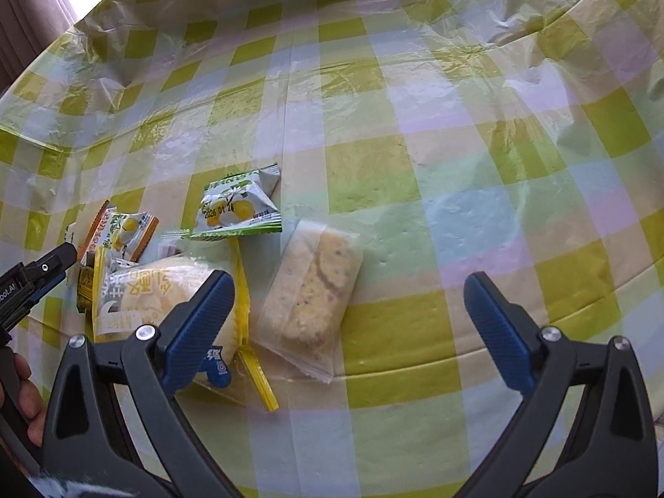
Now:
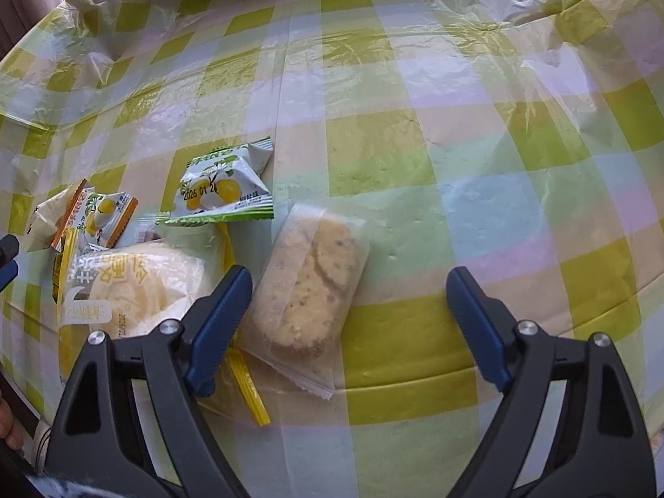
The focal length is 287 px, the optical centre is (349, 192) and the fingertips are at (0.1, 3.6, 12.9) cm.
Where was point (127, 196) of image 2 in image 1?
[149, 216]
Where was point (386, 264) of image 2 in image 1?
[378, 270]
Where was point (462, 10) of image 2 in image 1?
[449, 34]
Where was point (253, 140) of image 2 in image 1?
[262, 166]
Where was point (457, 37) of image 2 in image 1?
[443, 61]
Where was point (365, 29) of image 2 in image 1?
[360, 58]
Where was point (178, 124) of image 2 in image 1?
[193, 151]
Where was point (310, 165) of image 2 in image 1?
[312, 187]
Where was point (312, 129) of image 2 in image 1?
[314, 155]
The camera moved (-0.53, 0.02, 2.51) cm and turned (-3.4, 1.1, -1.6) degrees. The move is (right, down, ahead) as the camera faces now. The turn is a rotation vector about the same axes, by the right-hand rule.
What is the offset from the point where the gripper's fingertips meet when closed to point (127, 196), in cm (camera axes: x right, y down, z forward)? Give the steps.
Match in image 1: (149, 216)
Lens distortion: too large to triangulate
Depth ~ 15.8 cm
Right of the camera ~ -15.7 cm
Down from the camera ~ 0.3 cm
From the fingertips = (right, down, depth) - fingertips = (-15.7, 0.3, 15.8) - (0.1, 3.6, 12.9) = (-15.8, -3.3, 2.9) cm
Between the fingers? no
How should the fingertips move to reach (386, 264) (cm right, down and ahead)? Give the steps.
Match in image 1: (378, 270)
Lens distortion: small
With the camera's turn undone = (378, 270) rotated by (3.4, -1.1, 1.6) degrees = (370, 253)
Parallax in x = 370 - 386 = -16 px
Pixels from centre = 370 - 349 = 21 px
Depth = (focal length * move right - pixels from centre * move ahead) / parallax = (287 * (-0.53) - 21 * 2.51) / (-16) = (-152.11 - 52.71) / (-16) = -204.82 / (-16) = 12.8 cm
Right of the camera = (x - centre x) * depth / focal length = (386 - 349) * 12.8 / 287 = 1.7 cm
Down from the camera = (y - centre y) * depth / focal length = (264 - 192) * 12.8 / 287 = 3.2 cm
From the fingertips = (right, down, depth) - fingertips = (1.7, 3.2, 12.8) - (0.1, 3.6, 12.9) = (1.6, -0.4, -0.1) cm
Between the fingers? yes
